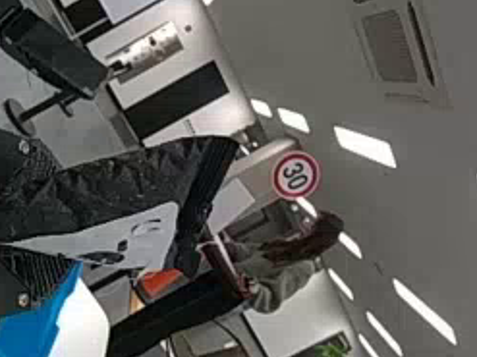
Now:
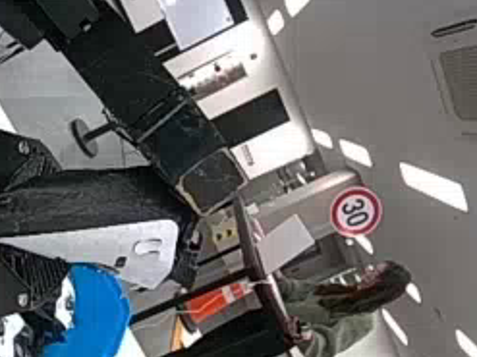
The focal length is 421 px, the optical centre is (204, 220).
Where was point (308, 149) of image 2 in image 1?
[248, 120]
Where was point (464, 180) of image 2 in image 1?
[392, 139]
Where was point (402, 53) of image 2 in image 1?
[329, 19]
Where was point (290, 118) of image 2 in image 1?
[229, 90]
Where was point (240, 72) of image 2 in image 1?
[176, 45]
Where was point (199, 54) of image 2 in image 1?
[133, 28]
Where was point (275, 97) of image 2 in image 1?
[213, 69]
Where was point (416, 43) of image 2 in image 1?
[340, 9]
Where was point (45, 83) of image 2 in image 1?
out of view
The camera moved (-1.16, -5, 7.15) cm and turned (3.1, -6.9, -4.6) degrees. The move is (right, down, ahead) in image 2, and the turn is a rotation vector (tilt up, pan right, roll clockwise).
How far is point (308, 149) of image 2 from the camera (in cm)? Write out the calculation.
Same point in image 1: (248, 120)
Lens distortion: small
Corrected for the turn = (248, 120) rotated by (-3.1, 6.9, 4.6) degrees = (306, 148)
Disparity in x = 306 - 308 = -2 px, too small to triangulate
Depth by eye ~ 714.9 cm
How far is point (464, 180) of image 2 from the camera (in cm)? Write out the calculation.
Same point in image 1: (392, 139)
Lens distortion: small
Corrected for the turn = (392, 139) rotated by (-3.1, 6.9, 4.6) degrees = (460, 176)
Disparity in x = 460 - 464 = -4 px, too small to triangulate
Depth by eye ~ 356.6 cm
